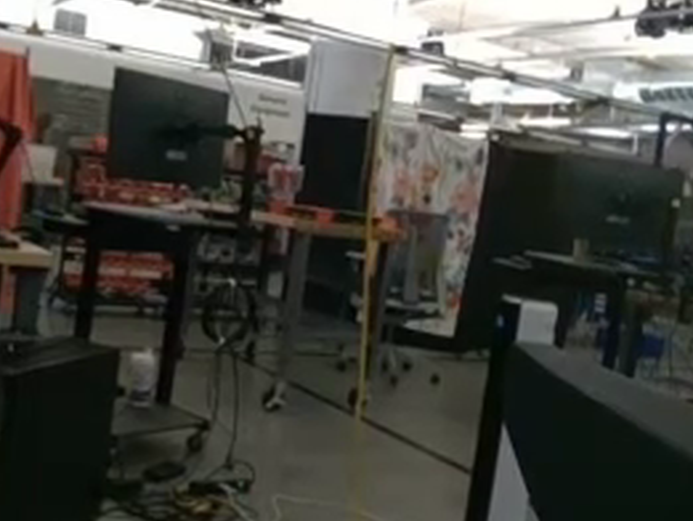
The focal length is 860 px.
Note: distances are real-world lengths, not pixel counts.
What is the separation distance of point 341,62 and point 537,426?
5.052m

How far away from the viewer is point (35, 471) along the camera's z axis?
2.044 meters

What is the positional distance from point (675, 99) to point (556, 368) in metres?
5.769

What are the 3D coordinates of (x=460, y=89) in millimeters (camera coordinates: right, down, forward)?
(664, -1051, 5448)

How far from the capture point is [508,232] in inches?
154.47

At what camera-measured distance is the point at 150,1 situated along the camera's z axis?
15.391 ft

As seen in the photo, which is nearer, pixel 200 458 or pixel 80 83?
pixel 200 458

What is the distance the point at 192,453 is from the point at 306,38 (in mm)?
2817

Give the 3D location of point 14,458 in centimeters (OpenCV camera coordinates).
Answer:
(-78.3, 47.1, 194.3)

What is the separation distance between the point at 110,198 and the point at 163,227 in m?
0.274

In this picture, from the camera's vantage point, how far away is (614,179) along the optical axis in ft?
12.577

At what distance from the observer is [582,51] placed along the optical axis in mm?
5510

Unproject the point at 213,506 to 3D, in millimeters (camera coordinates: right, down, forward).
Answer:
(-413, 750, 2629)

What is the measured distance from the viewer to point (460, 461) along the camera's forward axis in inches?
136.57

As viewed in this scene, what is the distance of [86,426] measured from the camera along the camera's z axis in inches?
88.02

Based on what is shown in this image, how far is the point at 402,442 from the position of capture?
357.0 cm

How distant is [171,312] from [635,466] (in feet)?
10.424

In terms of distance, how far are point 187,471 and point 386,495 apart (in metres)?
0.671

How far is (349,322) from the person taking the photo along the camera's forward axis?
4.172 metres
